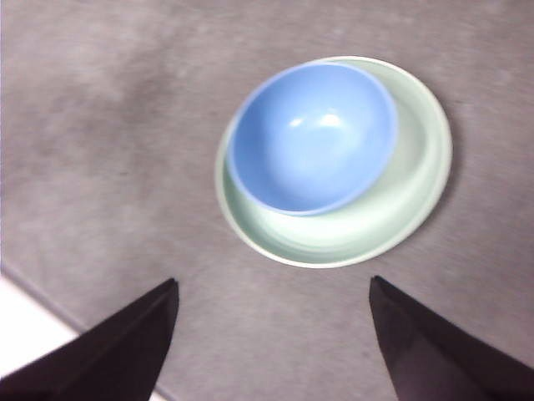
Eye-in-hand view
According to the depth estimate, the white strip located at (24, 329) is 397 mm from the camera.
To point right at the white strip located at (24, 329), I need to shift 263 mm to the left and 200 mm down.
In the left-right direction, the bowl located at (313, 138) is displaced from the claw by 39 mm to the right.
